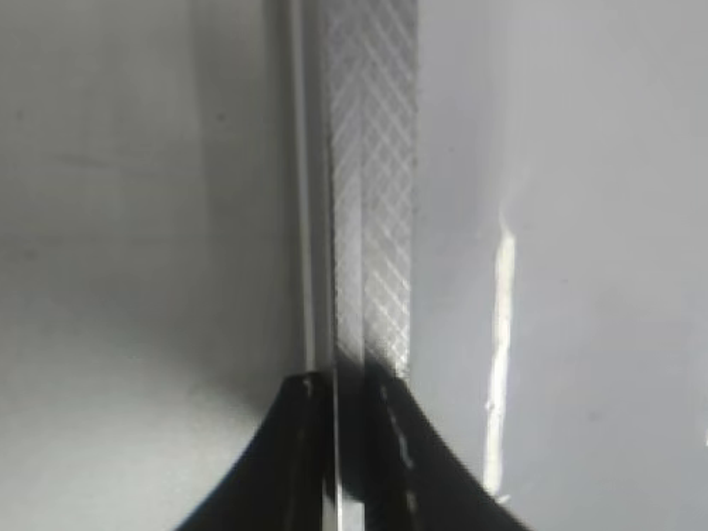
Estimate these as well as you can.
| the surface at (376, 236) camera range | 114 millimetres. |
| true distance the surface at (547, 242) to the surface at (683, 112) | 36 millimetres. |
| distant one of the surface at (266, 36), the surface at (547, 242) | The surface at (547, 242). |
| estimated depth of the surface at (664, 441) | 170 millimetres. |
| farther object (the surface at (491, 355) | the surface at (341, 144)) | The surface at (491, 355). |
| the surface at (683, 112) depth from viewpoint | 135 millimetres. |
